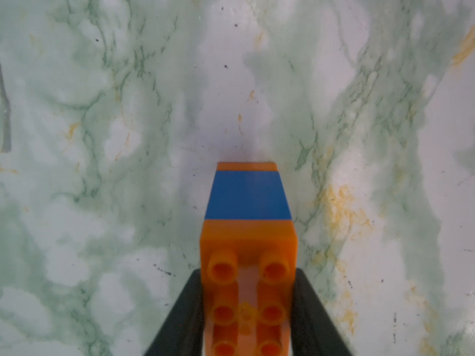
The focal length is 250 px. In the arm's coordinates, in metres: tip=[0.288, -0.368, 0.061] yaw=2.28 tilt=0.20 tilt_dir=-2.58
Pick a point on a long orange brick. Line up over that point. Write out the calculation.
Long orange brick: at (246, 241)
Where the gripper would land: (242, 282)
Offset right in the image ≈ 0.001 m
Offset up in the image ≈ 0.027 m
Image right, in the arm's axes = (cos(yaw), sin(yaw)) = (cos(2.28), sin(2.28)) = (-0.651, 0.759)
Image up, in the arm's axes = (-sin(yaw), cos(yaw)) = (-0.759, -0.651)
Move = offset right * image right + offset up * image up = 0.001 * (-0.651, 0.759) + 0.027 * (-0.759, -0.651) = (-0.021, -0.017) m
Target = tip + move = (0.288, -0.368) + (-0.021, -0.017) = (0.267, -0.385) m
Distance to move = sqrt((-0.021)^2 + (-0.017)^2) = 0.027 m
Lined up before moving (within 0.02 m)? 0.027 >= 0.02, so no
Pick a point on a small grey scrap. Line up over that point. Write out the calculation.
Small grey scrap: at (7, 125)
Where the gripper would land: (242, 282)
Offset right in the image ≈ -0.113 m
Offset up in the image ≈ 0.050 m
Image right, in the arm's axes = (cos(yaw), sin(yaw)) = (cos(2.28), sin(2.28)) = (-0.651, 0.759)
Image up, in the arm's axes = (-sin(yaw), cos(yaw)) = (-0.759, -0.651)
Move = offset right * image right + offset up * image up = -0.113 * (-0.651, 0.759) + 0.050 * (-0.759, -0.651) = (0.036, -0.118) m
Target = tip + move = (0.288, -0.368) + (0.036, -0.118) = (0.324, -0.486) m
Distance to move = sqrt(0.036^2 + (-0.118)^2) = 0.123 m
Lined up before moving (within 0.02 m)? 0.123 >= 0.02, so no
